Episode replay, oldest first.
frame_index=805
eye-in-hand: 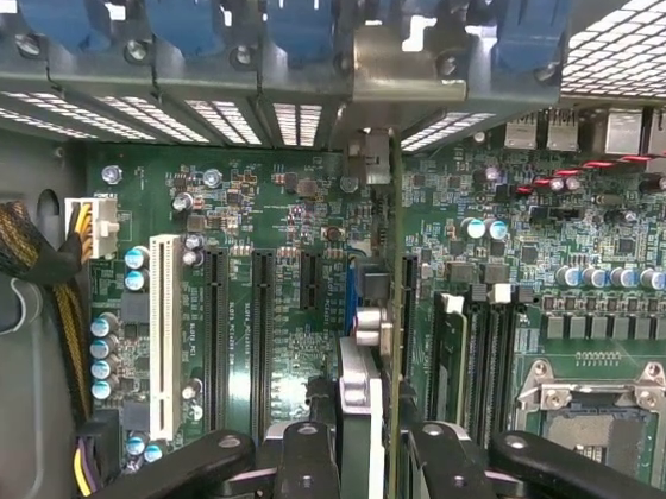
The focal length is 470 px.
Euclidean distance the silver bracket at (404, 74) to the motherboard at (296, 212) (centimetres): 12
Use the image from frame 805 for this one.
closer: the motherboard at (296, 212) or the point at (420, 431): point at (420, 431)
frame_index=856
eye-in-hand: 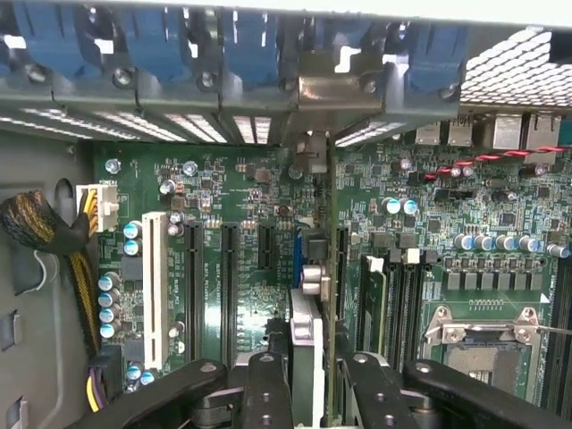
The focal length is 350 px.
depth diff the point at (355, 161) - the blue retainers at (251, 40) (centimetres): 13
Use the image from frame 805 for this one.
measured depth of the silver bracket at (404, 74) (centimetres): 9
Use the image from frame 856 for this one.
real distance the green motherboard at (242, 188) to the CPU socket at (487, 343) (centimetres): 18
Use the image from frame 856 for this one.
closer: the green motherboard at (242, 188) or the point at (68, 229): point at (68, 229)
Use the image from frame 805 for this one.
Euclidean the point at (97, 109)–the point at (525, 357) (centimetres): 20
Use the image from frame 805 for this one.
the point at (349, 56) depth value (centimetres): 9
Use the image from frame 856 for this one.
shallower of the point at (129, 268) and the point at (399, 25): point at (399, 25)
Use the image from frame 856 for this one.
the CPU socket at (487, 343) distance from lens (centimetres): 22
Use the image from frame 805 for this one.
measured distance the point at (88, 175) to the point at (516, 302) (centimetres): 19
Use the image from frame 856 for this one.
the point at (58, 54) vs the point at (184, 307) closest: point at (58, 54)
